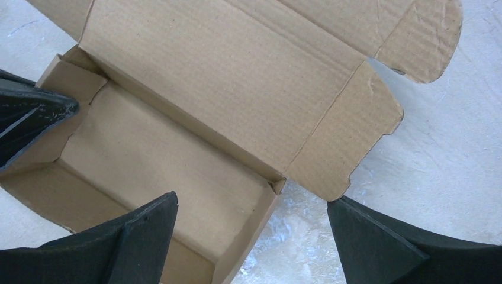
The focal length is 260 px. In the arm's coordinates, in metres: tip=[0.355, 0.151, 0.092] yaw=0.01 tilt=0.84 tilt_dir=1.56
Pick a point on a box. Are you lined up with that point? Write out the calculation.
Box: pixel (229, 90)
Going straight down, the gripper lands at: (251, 177)
Offset right in the image ≈ -0.014 m
Offset up in the image ≈ 0.060 m
Image right, in the arm's axes = (cos(yaw), sin(yaw)) = (cos(0.01), sin(0.01)) = (1.000, 0.010)
Image up, in the arm's axes = (-sin(yaw), cos(yaw)) = (-0.010, 1.000)
Move = offset right × image right + offset up × image up = -0.014 × (1.000, 0.010) + 0.060 × (-0.010, 1.000) = (-0.015, 0.060) m
Target = tip + move = (0.355, 0.151) + (-0.015, 0.060) = (0.340, 0.211) m
Distance to move = √((-0.015)² + 0.060²) = 0.062 m
Lined up (within 0.02 m)? 0.062 ≥ 0.02, so no
